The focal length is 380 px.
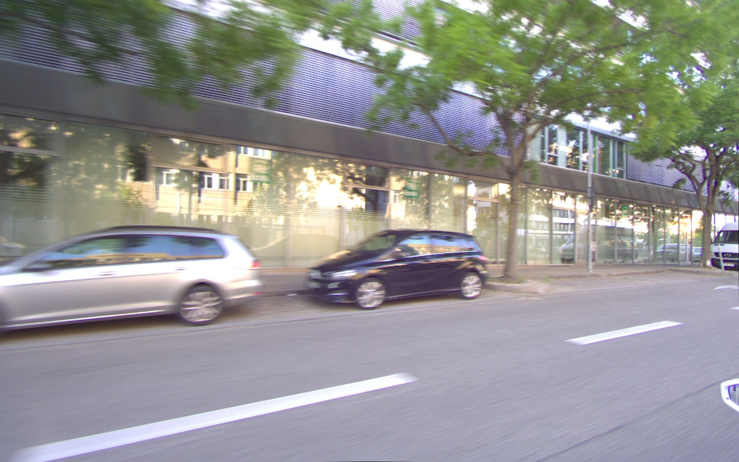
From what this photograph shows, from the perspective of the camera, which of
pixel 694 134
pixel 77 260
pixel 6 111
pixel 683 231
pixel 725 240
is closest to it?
pixel 77 260

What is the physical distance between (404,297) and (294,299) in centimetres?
243

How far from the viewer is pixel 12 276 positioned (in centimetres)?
481

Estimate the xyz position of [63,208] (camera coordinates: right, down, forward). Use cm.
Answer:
(-731, -57, 896)

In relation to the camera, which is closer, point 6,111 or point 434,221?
point 6,111

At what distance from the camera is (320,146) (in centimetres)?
1195

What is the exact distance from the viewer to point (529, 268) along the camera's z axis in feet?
49.5

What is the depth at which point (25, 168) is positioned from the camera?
12.8 meters

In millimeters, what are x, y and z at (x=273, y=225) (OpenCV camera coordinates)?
(-3012, -242, 11555)

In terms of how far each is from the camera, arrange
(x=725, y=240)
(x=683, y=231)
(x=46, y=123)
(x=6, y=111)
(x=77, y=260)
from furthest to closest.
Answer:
(x=683, y=231) > (x=725, y=240) > (x=46, y=123) > (x=6, y=111) > (x=77, y=260)

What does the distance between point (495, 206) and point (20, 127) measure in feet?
51.0

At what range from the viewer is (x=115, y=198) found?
9.49 m

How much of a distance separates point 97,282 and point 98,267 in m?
0.20

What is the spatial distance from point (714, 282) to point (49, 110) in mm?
19998

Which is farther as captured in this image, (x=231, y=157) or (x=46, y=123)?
(x=231, y=157)

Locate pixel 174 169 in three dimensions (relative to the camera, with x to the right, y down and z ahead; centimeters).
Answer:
(-540, -170, 1037)

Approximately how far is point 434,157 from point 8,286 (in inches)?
377

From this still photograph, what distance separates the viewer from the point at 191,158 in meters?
10.6

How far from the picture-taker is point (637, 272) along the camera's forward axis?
15.9 metres

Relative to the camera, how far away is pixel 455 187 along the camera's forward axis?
57.5 feet

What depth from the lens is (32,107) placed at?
28.5 feet

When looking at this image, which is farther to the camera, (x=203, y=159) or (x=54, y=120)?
(x=203, y=159)

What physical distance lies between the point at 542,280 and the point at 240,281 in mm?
8244
